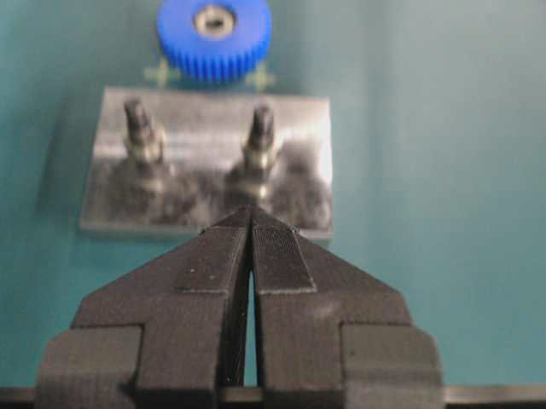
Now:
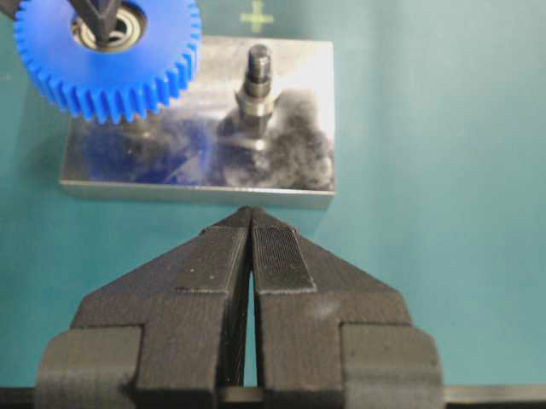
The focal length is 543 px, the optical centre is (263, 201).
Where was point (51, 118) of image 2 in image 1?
[73, 168]
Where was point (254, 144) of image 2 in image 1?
[258, 190]
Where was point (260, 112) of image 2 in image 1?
[264, 162]
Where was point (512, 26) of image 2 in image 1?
[492, 85]
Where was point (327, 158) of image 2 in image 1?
[325, 203]
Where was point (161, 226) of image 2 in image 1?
hidden
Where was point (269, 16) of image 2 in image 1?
[271, 77]
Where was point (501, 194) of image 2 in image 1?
[487, 237]
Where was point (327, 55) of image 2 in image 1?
[324, 111]
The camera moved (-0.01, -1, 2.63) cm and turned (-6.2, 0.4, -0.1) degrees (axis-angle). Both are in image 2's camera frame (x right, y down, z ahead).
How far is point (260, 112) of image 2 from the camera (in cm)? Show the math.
In image 1: (264, 162)
Lens distortion: small
Without the rotation = (264, 162) rotated by (6.2, -0.4, 0.1) degrees = (260, 102)
Parallax in y = 102 − 112 = -10 px
Pixels from centre = 102 − 201 = -99 px
Depth = (focal length × move down − pixels from centre × move ahead) ÷ parallax = (543 × (-1) − (-99) × 2.63) ÷ (-10) = (-543 − (-260.37)) ÷ (-10) = -282.63 ÷ (-10) = 28.3 cm
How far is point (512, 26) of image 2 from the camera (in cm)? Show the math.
In image 1: (492, 85)
Lens distortion: small
Without the rotation = (492, 85) rotated by (6.2, -0.4, 0.1) degrees = (495, 23)
Parallax in x = 495 − 512 = -17 px
Pixels from centre = 495 − 263 = 232 px
Depth = (focal length × move right − pixels from centre × move ahead) ÷ parallax = (543 × (-0.01) − 232 × 2.63) ÷ (-17) = (-5.43 − 610.16) ÷ (-17) = -615.59 ÷ (-17) = 36.2 cm
